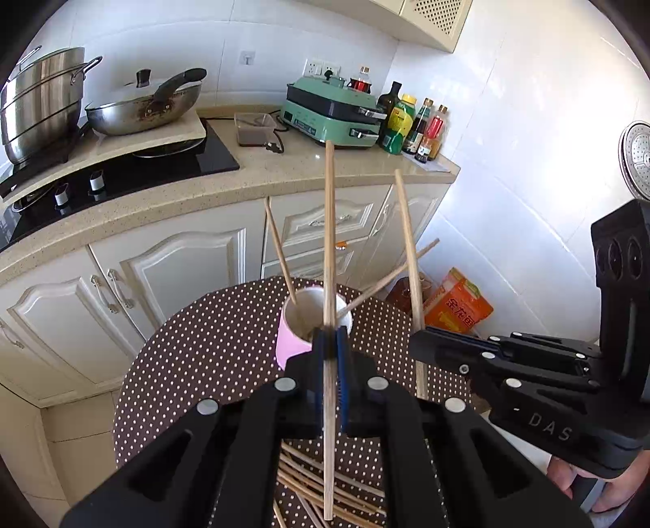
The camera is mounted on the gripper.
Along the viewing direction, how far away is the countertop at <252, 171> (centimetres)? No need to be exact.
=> 49 cm
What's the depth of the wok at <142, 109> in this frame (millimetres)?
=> 311 mm
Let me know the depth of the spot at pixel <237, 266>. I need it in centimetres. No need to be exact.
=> 61 cm
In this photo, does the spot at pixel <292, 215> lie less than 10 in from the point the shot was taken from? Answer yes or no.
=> no
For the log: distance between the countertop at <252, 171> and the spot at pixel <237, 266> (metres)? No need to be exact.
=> 0.24 m
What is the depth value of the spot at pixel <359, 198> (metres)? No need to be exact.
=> 0.68 m
